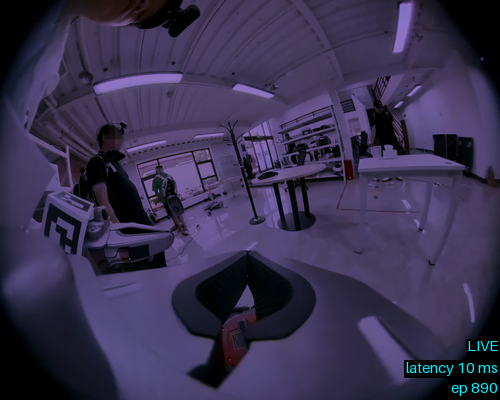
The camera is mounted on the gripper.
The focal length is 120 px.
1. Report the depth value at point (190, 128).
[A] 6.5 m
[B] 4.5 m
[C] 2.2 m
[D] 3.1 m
D
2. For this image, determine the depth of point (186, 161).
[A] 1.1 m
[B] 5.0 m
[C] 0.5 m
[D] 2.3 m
B
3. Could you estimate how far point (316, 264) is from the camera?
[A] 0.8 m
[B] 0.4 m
A
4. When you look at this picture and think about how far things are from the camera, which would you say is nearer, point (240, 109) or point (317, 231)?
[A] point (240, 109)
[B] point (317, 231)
B
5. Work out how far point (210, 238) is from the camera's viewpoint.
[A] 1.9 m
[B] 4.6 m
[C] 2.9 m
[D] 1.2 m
A
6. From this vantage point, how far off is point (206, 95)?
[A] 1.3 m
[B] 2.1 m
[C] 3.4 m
B
